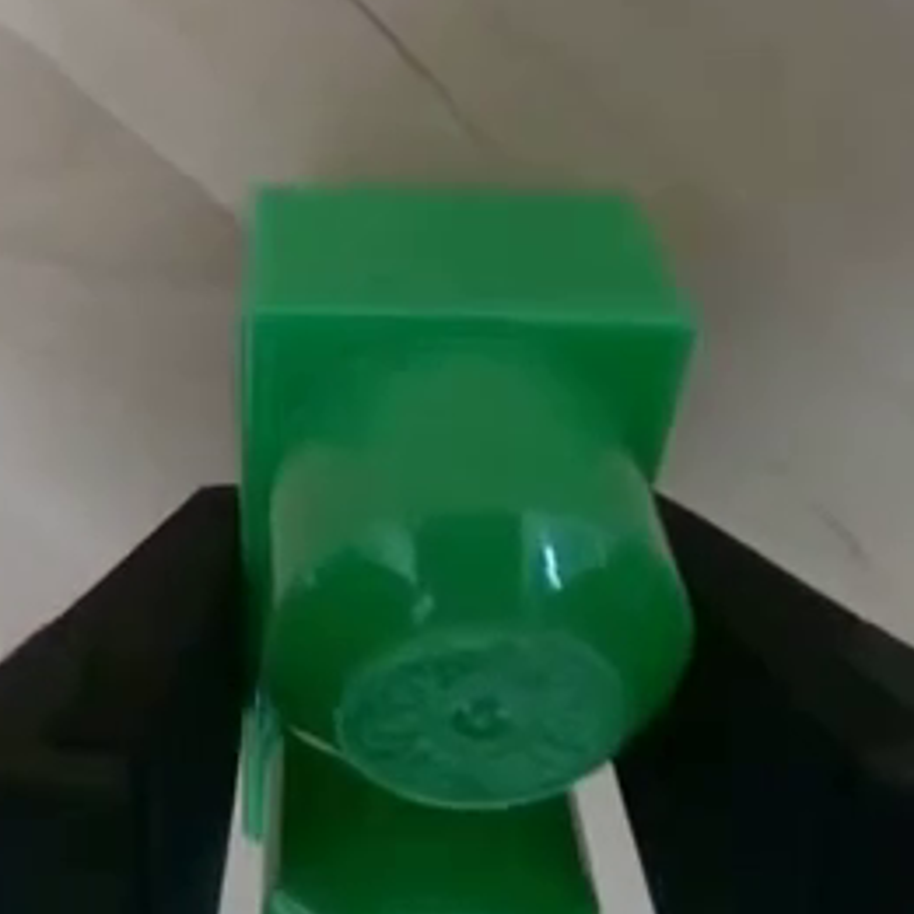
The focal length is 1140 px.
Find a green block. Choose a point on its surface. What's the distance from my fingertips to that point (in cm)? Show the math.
Where the fingertips would meet: pixel (398, 529), depth ≈ 10.9 cm
Green block: pixel (467, 316), depth ≈ 7.6 cm
Ahead = object depth - fingertip depth = 7.6 - 10.9 = -3.3 cm
Right of the fingertips ≈ 0.1 cm
Down from the fingertips ≈ -2.0 cm
Total distance = √(ahead² + right² + down²) = √((-3.3)² + 0.1² + (-2.0)²) = 3.9 cm
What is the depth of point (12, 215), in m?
0.088
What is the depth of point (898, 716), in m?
0.063
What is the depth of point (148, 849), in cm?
6.5
